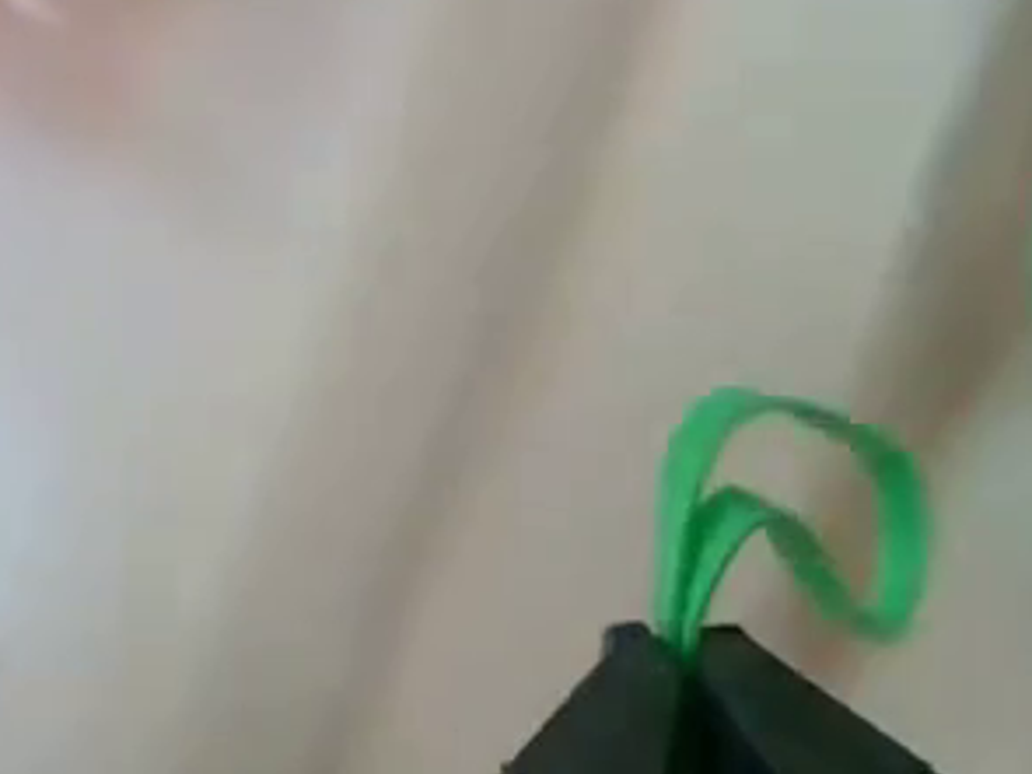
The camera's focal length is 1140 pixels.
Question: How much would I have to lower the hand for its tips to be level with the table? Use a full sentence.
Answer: The tool tip's height over the table is 6.3 centimeters.

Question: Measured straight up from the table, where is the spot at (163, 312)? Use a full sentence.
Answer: The spot at (163, 312) is 0.0 centimeters above the table.

